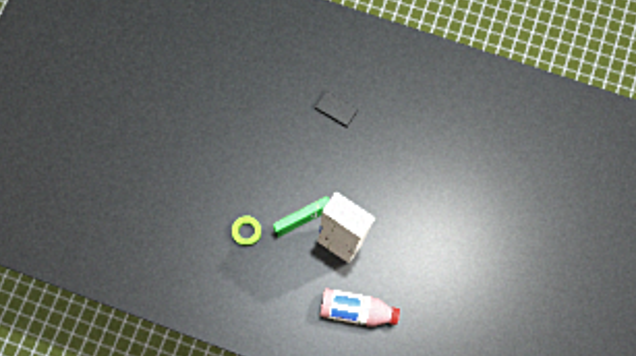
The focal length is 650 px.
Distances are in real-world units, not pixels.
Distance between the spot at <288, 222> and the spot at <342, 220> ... 0.198 m
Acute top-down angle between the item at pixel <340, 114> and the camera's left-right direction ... 32 degrees
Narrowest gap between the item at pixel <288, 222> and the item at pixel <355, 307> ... 0.128 m
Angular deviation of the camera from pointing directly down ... 17 degrees
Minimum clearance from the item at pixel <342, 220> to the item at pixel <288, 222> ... 0.025 m
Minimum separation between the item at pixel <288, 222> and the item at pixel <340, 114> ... 0.158 m
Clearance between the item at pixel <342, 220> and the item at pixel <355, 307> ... 0.058 m
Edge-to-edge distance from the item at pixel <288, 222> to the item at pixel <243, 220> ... 0.024 m
